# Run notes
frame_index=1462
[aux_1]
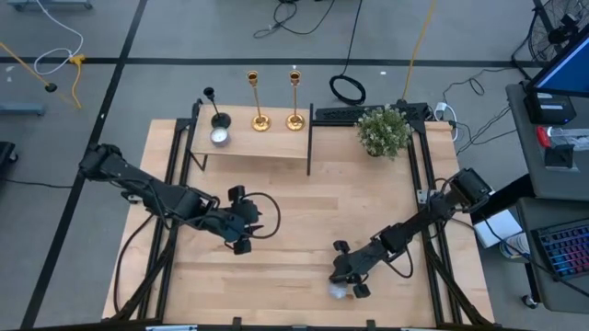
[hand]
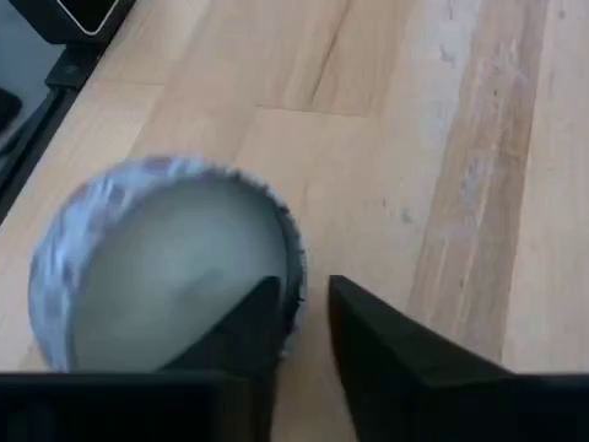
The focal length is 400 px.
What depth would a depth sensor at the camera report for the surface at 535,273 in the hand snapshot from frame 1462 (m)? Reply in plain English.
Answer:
It's 0.122 m away.
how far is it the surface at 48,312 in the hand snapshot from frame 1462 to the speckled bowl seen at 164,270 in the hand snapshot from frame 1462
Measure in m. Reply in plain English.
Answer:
I get 0.031 m.
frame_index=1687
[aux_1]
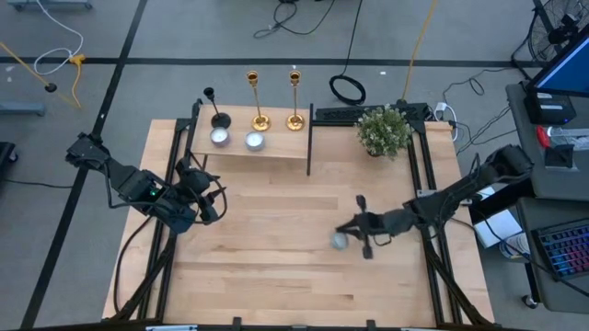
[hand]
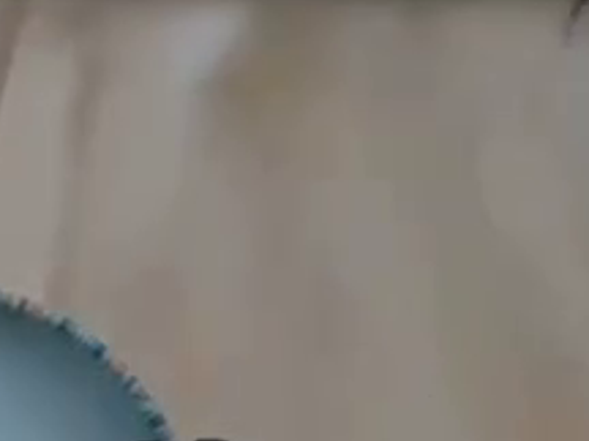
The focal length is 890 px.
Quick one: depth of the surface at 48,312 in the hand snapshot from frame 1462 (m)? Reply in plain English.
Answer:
Somewhere near 0.096 m.
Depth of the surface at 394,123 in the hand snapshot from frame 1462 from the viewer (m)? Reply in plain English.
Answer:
0.152 m or so.
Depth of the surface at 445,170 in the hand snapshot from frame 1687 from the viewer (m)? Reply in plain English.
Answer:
It's roughly 0.448 m from the lens.
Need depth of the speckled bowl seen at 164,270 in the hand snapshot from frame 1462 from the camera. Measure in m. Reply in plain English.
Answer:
Approximately 0.112 m.
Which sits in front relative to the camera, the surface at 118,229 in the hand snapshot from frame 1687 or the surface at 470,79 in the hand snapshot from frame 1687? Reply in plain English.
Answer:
The surface at 118,229 in the hand snapshot from frame 1687, I think.
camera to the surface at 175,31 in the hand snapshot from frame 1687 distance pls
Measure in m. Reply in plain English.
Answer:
Roughly 0.540 m from the viewpoint.
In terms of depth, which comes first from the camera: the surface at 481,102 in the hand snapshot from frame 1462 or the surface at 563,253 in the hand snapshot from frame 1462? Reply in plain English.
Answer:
The surface at 563,253 in the hand snapshot from frame 1462, it seems.
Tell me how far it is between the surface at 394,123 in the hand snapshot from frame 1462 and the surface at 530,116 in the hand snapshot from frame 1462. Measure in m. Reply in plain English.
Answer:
Estimated: 0.045 m.
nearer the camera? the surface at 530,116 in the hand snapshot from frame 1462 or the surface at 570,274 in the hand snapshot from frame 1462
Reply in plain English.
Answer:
It's the surface at 570,274 in the hand snapshot from frame 1462.
